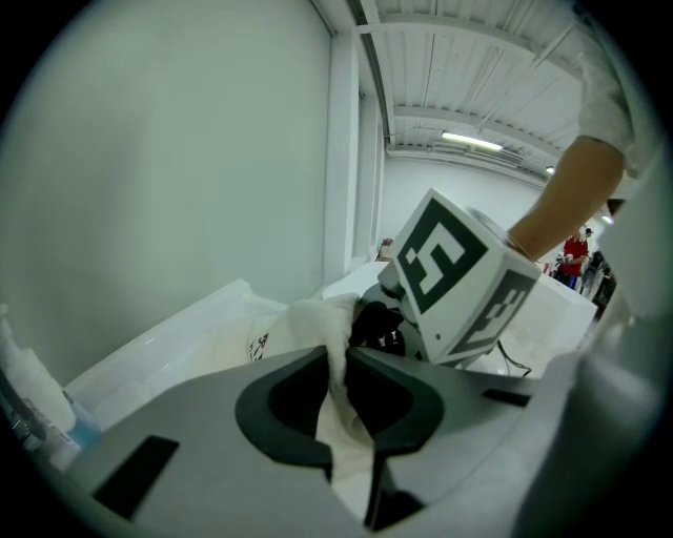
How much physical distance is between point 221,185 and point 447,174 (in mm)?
4996

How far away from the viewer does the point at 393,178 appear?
12.500ft

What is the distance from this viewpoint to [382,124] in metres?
2.307

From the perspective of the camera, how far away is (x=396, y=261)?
4.38 inches

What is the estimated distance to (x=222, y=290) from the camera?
0.299 metres

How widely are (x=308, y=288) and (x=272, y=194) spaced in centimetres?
61.1

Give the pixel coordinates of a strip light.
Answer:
[477,143]

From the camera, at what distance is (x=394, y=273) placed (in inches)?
4.90

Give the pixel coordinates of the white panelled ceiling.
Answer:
[473, 75]

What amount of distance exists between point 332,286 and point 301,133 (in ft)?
2.742

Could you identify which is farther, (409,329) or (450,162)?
(450,162)

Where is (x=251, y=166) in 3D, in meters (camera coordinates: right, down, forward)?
(-0.294, -0.350, 0.448)

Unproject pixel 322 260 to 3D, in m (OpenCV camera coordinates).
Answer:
(-0.114, -0.063, 1.163)

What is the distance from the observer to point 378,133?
7.688ft

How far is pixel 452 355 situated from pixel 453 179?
5.131 metres

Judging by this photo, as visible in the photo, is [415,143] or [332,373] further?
[415,143]

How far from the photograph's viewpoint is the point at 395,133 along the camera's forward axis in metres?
2.834

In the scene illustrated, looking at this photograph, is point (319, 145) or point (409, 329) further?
point (319, 145)

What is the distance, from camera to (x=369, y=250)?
7.698 feet
